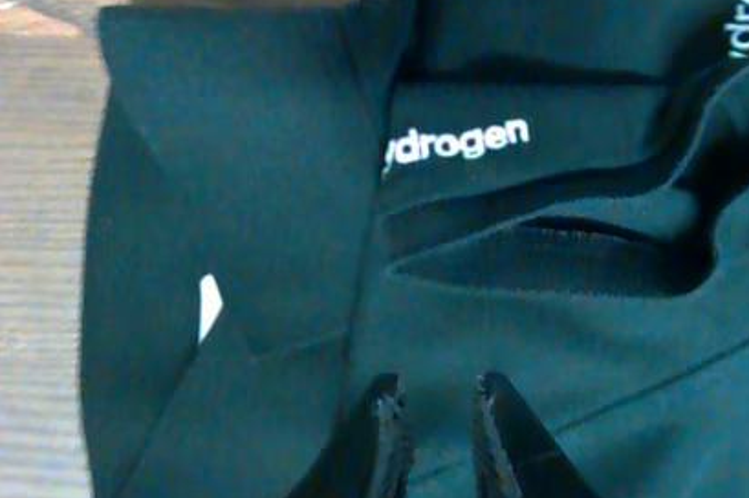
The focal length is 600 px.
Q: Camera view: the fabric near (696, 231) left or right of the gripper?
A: To center on the fabric near (696, 231), the arm must translate right.
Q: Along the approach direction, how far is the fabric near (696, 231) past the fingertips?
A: Depth-wise, along the approach, the fabric near (696, 231) lies in front of the fingers by 8.6 cm.
